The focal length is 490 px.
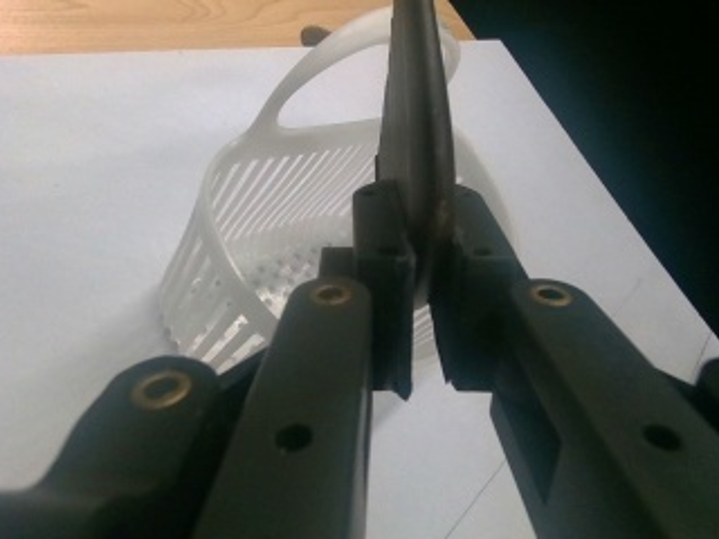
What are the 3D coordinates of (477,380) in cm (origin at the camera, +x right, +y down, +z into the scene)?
(2.2, 2.1, 9.0)

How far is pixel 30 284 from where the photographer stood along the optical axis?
7.58 inches

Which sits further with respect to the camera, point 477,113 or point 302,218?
point 477,113

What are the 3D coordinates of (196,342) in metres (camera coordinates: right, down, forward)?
(-0.061, 0.028, 0.186)

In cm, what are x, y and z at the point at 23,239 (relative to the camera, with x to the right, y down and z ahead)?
(-13.3, -1.2, 19.9)

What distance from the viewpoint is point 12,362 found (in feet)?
0.585

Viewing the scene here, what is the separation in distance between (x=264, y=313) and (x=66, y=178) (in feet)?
0.458

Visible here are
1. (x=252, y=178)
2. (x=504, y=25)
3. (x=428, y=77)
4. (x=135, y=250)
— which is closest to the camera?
(x=428, y=77)

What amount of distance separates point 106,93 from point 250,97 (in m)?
0.081

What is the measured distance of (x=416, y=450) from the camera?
0.249 m

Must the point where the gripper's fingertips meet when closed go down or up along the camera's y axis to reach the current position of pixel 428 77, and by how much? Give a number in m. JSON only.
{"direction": "up", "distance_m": 0.030}

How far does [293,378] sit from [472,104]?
0.432m

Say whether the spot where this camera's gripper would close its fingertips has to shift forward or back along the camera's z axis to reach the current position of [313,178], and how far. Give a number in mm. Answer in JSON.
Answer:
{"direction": "forward", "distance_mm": 105}

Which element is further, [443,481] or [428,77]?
[443,481]

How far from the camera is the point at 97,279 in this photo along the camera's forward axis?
206 millimetres

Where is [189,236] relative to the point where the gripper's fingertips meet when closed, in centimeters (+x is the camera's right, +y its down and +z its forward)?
(-6.3, -0.6, 5.0)

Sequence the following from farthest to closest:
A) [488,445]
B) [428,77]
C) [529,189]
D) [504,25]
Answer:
[504,25] > [529,189] > [488,445] > [428,77]

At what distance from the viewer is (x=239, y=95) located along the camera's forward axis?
0.973ft

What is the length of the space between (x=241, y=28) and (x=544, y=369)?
0.360 metres

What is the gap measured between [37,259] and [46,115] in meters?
0.074

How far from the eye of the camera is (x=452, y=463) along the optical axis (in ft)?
0.841

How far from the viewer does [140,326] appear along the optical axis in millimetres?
206

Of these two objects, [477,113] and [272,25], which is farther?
[477,113]

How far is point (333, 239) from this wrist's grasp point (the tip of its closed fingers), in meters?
0.172

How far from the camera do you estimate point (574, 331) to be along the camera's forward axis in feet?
0.228

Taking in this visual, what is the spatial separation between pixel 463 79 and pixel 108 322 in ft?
1.258

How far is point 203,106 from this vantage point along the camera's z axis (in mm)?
278
